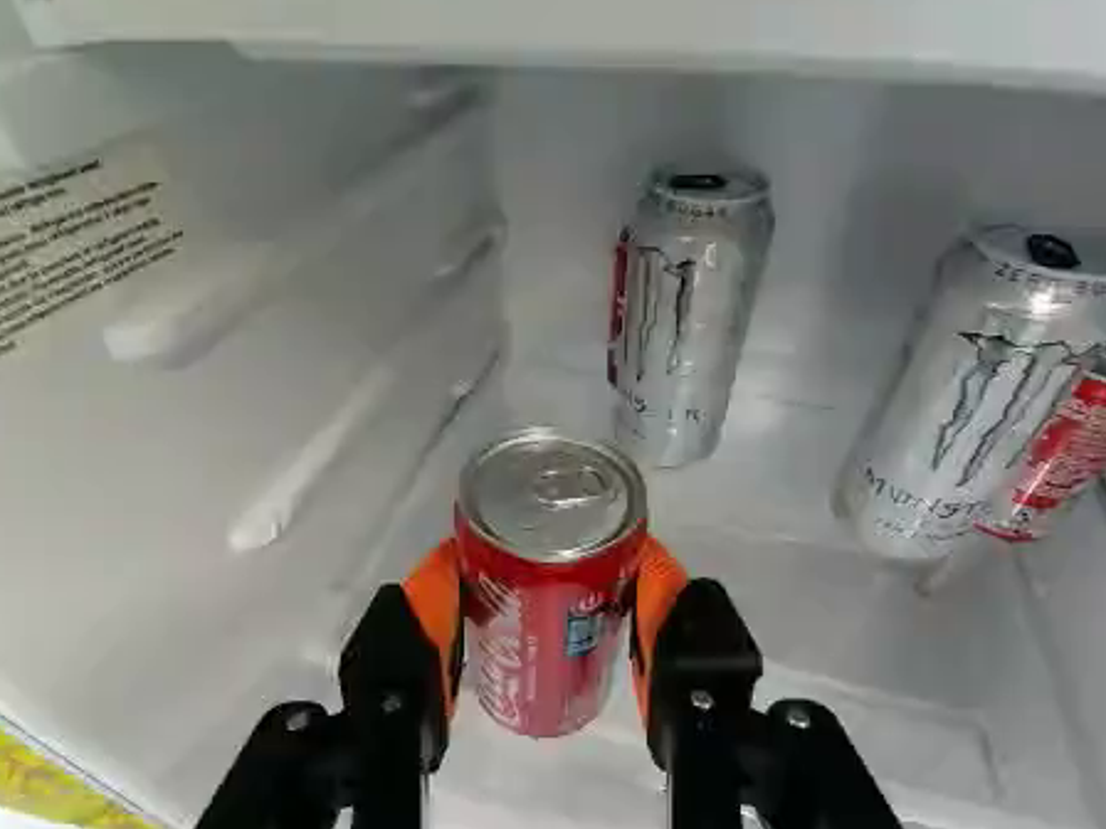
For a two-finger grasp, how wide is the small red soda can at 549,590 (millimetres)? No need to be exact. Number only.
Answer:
47
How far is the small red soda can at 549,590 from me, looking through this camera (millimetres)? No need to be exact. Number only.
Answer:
148
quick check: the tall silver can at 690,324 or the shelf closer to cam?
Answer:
tall silver can
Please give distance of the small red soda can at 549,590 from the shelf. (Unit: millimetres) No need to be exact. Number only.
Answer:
355
